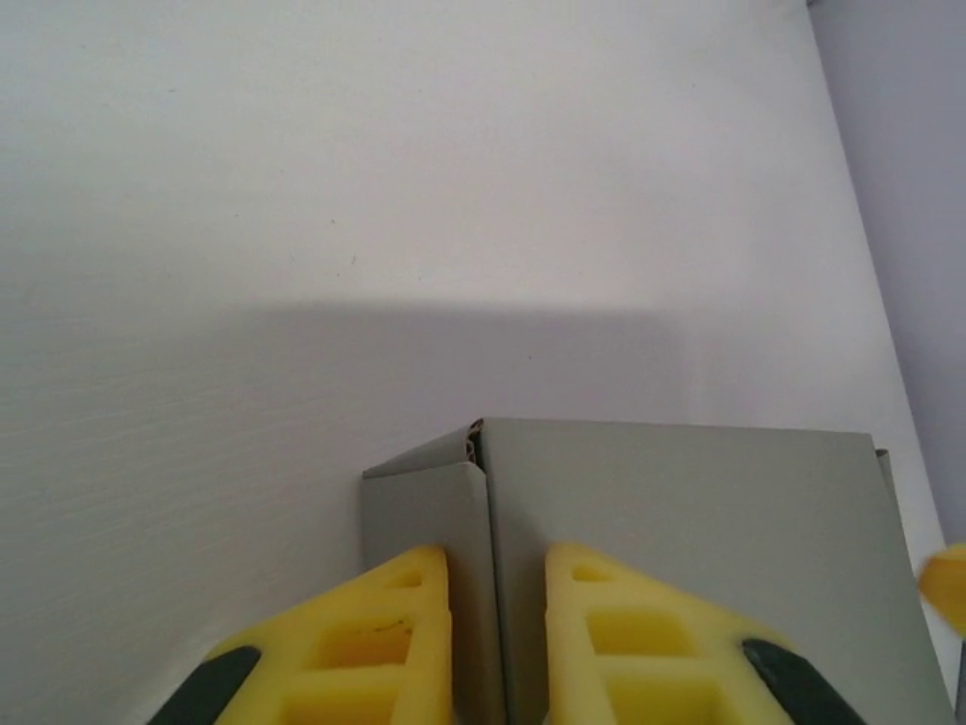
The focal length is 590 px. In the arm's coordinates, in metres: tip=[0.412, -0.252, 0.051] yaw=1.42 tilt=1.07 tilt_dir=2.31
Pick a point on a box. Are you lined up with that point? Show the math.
Box: pixel (773, 524)
Where the gripper would land if it went straight down: (339, 572)
Offset right in the image ≈ 0.061 m
Offset up in the image ≈ 0.009 m
Image right, in the arm's axes = (cos(yaw), sin(yaw)) = (cos(1.42), sin(1.42)) = (0.150, 0.989)
Image up, in the arm's axes = (-sin(yaw), cos(yaw)) = (-0.989, 0.150)
Move = offset right × image right + offset up × image up = 0.061 × (0.150, 0.989) + 0.009 × (-0.989, 0.150) = (0.000, 0.062) m
Target = tip + move = (0.412, -0.252) + (0.000, 0.062) = (0.412, -0.190) m
Distance to move = √(0.000² + 0.062²) = 0.062 m
Lined up (within 0.02 m)? 0.062 ≥ 0.02, so no
